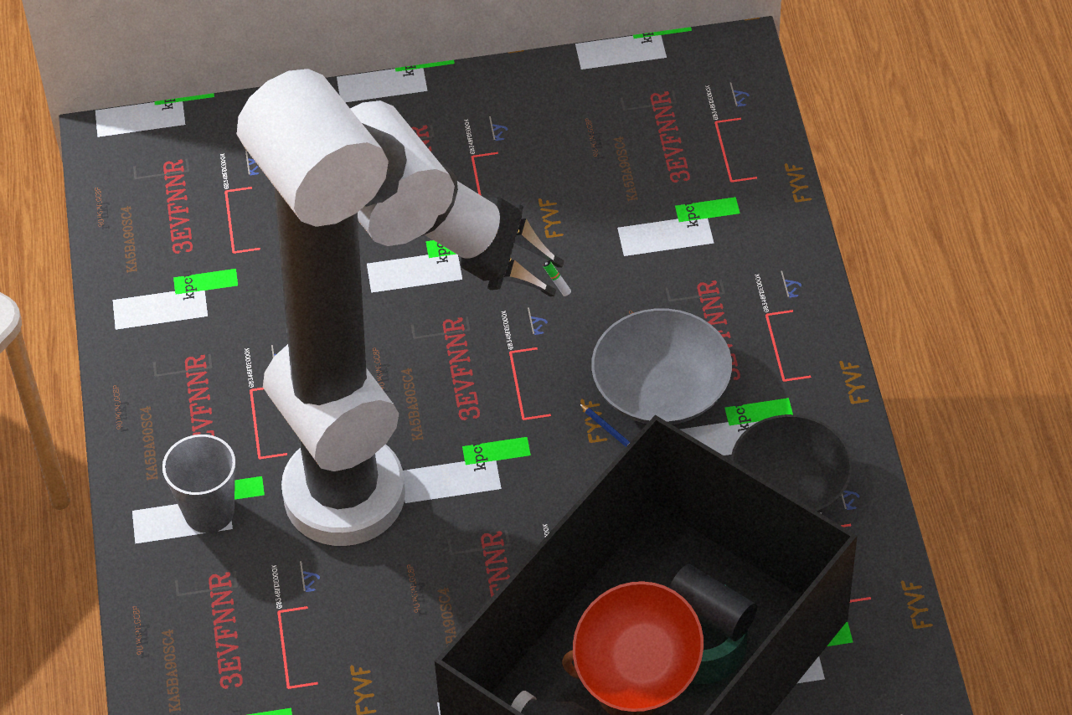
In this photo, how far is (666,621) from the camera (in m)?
3.005

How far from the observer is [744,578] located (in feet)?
10.380

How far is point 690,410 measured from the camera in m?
3.292

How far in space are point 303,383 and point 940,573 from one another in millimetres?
1465

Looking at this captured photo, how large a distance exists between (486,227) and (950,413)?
148.3cm

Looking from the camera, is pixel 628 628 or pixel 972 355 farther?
pixel 972 355

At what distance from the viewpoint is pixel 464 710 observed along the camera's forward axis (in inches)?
116.49

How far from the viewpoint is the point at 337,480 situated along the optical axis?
3150 mm

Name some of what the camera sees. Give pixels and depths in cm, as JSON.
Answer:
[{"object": "cup", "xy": [202, 480], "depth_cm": 323.8}, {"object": "bowl", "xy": [662, 365], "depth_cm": 333.9}]

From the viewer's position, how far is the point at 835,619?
3.087m

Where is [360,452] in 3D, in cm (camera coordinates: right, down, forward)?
(-18.9, 10.2, 309.4)

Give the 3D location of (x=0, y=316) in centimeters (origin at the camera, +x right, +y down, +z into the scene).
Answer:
(-73.3, -5.7, 394.2)

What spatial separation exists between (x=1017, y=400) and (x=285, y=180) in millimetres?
1920

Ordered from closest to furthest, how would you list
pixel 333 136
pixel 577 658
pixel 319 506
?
pixel 333 136, pixel 577 658, pixel 319 506

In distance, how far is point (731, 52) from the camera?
3.631 metres

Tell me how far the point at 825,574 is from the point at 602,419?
420 millimetres

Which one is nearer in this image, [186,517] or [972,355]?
[186,517]

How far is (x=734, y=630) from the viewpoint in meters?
3.030
